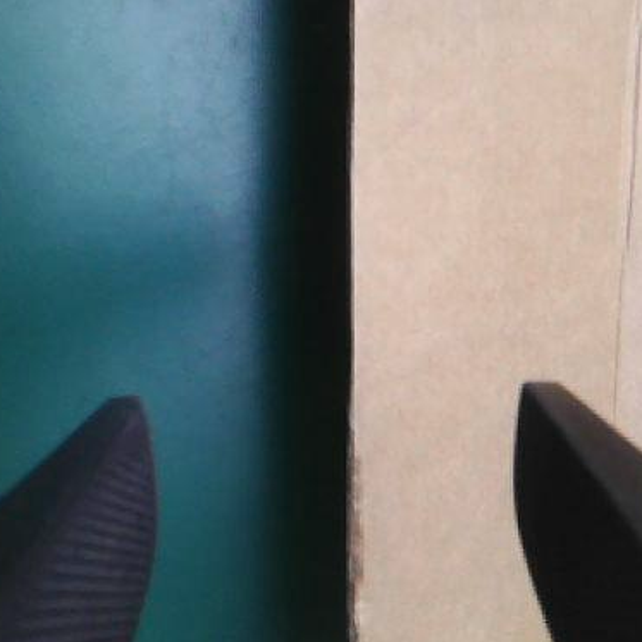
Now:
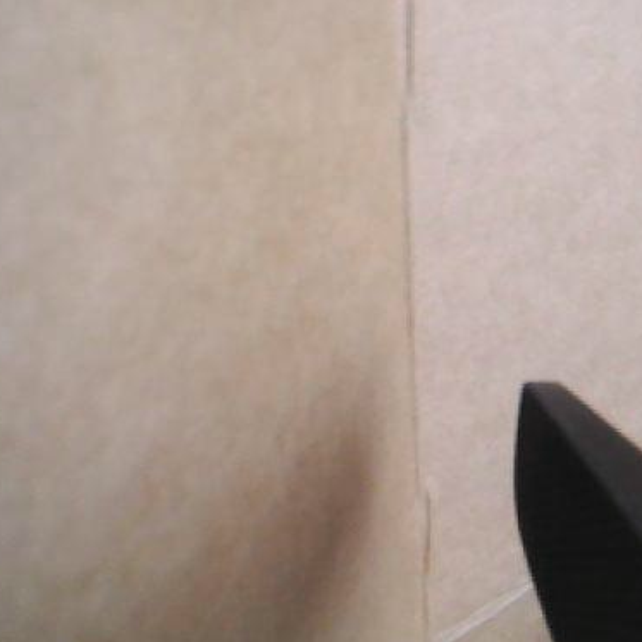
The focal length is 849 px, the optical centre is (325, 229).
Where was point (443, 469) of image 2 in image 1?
hidden
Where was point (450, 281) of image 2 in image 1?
[641, 374]
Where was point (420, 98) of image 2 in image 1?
[632, 252]
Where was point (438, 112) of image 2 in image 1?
out of view
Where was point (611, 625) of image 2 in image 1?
on the gripper
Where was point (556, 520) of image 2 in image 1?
on the gripper
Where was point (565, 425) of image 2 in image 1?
on the gripper
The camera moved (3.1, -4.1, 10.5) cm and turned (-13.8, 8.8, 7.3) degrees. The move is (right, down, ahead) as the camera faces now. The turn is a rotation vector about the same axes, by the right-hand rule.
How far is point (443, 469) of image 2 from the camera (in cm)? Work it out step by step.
Same point in image 1: hidden, so can't triangulate
Depth by eye ≈ 18.2 cm
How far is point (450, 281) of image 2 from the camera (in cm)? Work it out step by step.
Same point in image 1: (641, 374)
Lens distortion: small
Corrected for the turn = (641, 374) rotated by (13.8, -8.8, -7.3) degrees = (500, 135)
Parallax in y = 135 - 281 = -146 px
Pixels from centre = 135 - 229 = -94 px
Depth = (focal length × move down - pixels from centre × move ahead) / parallax = (849 × (-4.1) - (-94) × 10.5) / (-146) = (-3480.9 - (-987)) / (-146) = -2493.9 / (-146) = 17.1 cm
